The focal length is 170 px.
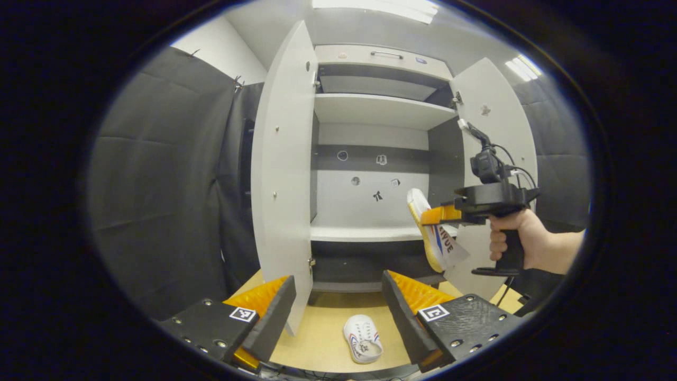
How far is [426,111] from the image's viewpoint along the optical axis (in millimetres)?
483

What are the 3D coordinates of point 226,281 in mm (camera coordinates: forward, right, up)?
(839, -795, -715)

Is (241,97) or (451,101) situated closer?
(451,101)

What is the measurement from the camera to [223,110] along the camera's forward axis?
83.8cm

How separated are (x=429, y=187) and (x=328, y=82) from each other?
0.707 meters

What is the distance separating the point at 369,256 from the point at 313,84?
0.748 meters

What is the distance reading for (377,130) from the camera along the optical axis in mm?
715

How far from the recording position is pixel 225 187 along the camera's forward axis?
856 mm

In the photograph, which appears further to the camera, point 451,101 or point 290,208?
point 451,101

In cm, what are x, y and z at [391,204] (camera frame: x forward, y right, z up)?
(74.9, 24.6, -6.1)

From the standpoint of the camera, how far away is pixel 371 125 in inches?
28.02

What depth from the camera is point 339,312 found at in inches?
18.47

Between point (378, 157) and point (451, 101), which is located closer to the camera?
point (451, 101)

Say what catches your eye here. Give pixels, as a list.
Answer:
- white shoe [364, 339]

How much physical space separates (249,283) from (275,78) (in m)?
0.842

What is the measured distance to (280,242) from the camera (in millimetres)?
246

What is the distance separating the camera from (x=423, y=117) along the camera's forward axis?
1.795ft

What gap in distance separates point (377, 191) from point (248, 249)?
849 millimetres
